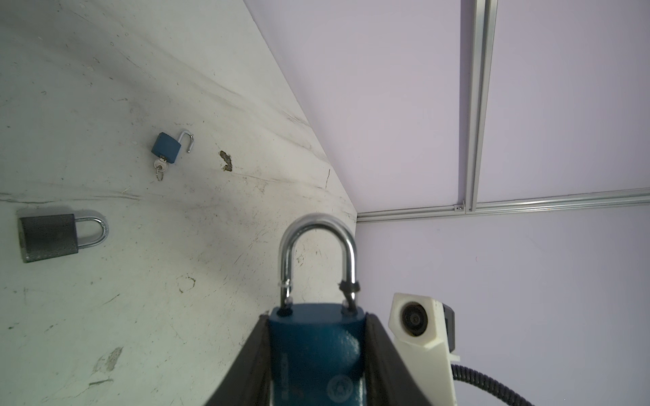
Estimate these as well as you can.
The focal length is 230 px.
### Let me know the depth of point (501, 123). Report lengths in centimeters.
52.4

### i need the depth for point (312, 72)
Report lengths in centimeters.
52.6

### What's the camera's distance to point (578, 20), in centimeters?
36.6

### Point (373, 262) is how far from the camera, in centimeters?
84.1

